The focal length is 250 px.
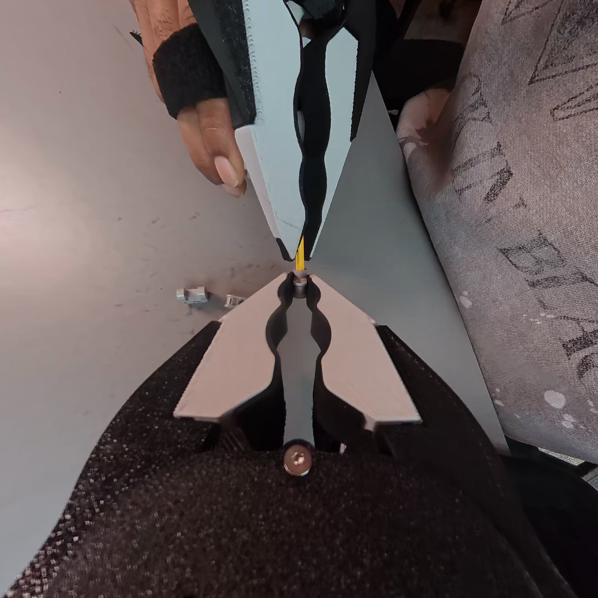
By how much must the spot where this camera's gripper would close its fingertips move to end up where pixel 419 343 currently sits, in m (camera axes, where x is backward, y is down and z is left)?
(-0.032, 0.047, -0.088)

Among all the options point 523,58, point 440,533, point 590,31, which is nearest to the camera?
point 440,533

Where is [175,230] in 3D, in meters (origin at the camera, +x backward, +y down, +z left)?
(-0.173, -0.048, 0.085)

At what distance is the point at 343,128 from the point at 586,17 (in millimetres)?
112

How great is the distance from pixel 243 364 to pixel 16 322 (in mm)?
163

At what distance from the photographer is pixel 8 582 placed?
123mm

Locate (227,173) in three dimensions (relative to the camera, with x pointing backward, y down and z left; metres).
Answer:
(-0.118, -0.059, 0.033)

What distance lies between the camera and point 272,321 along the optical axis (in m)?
0.10

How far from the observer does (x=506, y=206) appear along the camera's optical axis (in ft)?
0.46

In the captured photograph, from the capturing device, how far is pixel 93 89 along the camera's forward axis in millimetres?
184

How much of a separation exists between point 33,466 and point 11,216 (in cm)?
14.8

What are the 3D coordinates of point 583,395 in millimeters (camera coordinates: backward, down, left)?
(-132, 51, -150)

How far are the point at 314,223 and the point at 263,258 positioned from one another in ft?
0.19

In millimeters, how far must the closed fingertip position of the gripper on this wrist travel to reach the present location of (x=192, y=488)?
118

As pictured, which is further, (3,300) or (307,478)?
(3,300)

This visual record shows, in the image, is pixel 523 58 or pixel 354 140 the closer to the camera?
pixel 523 58

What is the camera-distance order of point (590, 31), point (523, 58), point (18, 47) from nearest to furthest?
point (590, 31) < point (523, 58) < point (18, 47)

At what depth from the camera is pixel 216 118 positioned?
10.5 centimetres

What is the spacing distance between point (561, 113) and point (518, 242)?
60mm

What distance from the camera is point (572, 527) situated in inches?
6.07

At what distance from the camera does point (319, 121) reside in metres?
0.12

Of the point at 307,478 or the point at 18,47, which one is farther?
the point at 18,47

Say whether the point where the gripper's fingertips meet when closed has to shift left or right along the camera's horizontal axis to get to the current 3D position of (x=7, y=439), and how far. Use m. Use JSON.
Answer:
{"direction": "left", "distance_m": 0.157}

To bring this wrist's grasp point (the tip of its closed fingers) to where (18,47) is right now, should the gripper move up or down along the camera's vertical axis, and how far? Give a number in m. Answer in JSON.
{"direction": "up", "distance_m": 0.167}

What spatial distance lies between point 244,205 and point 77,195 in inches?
4.26

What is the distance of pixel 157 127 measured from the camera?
0.612 feet

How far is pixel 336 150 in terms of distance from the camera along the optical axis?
12.4cm
